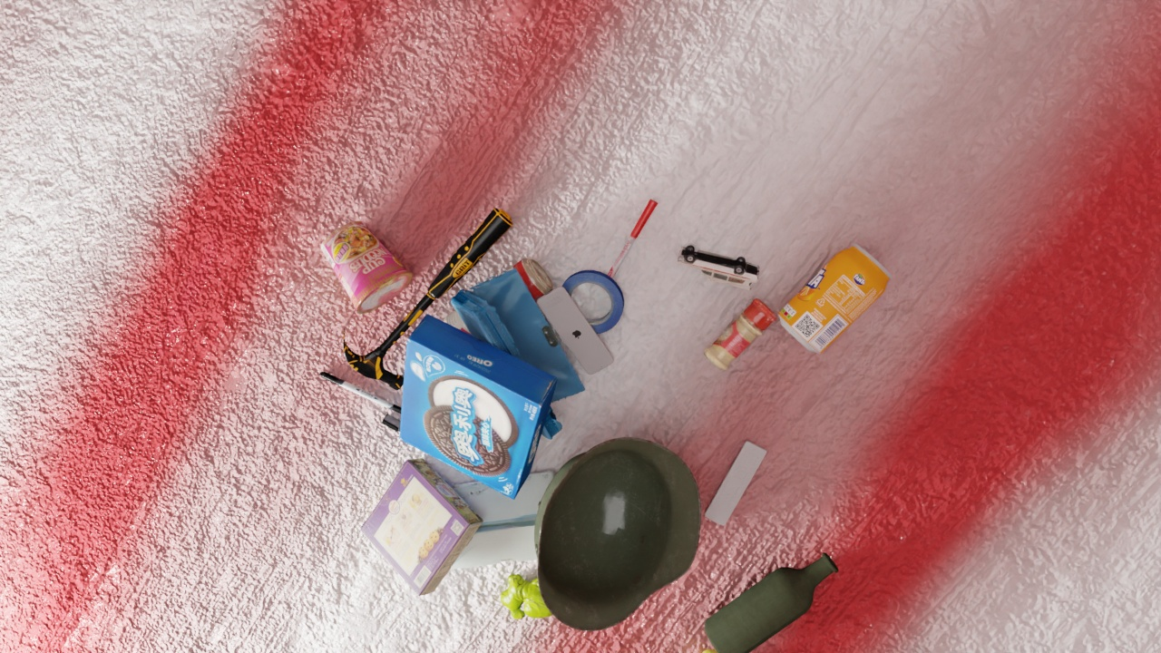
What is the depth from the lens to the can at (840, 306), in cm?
111.1
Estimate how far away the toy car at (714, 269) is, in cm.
115.0
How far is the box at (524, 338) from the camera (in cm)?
115.3
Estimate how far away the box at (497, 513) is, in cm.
125.6
